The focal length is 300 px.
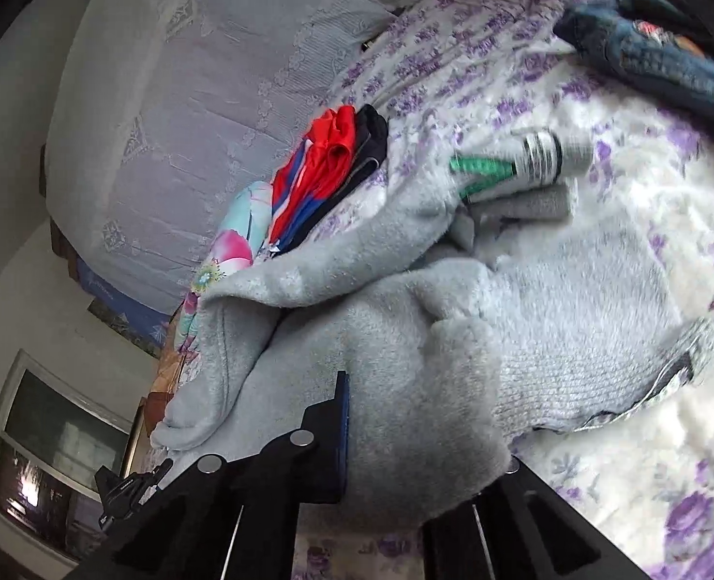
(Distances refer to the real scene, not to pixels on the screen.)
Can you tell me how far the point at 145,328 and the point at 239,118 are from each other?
1.450 m

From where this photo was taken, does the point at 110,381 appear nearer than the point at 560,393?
No

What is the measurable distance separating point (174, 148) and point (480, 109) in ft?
2.911

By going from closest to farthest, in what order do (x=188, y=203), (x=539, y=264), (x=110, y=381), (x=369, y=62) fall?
(x=539, y=264)
(x=369, y=62)
(x=188, y=203)
(x=110, y=381)

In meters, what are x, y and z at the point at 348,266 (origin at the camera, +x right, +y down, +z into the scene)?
(-0.004, -0.012, 0.145)

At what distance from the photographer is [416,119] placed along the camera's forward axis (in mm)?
353

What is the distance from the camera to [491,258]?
0.139m

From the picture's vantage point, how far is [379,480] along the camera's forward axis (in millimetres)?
77

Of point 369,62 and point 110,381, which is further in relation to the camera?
point 110,381

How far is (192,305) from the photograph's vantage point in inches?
24.66

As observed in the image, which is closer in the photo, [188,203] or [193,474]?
[193,474]

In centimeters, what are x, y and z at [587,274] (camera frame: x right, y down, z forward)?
(8.8, -0.7, 8.9)

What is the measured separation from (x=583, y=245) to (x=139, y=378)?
2.196 meters

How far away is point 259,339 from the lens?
24.2 cm

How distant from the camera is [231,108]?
653 millimetres

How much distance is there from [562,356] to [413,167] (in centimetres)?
23.3

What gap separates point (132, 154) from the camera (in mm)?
711

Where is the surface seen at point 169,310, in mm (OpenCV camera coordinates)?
(-904, 87, 1223)

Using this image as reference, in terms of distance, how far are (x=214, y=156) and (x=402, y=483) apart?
94.5cm

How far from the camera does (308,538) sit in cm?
11.6

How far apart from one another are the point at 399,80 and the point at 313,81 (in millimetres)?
255

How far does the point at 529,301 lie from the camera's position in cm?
9.7

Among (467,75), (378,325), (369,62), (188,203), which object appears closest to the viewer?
(378,325)
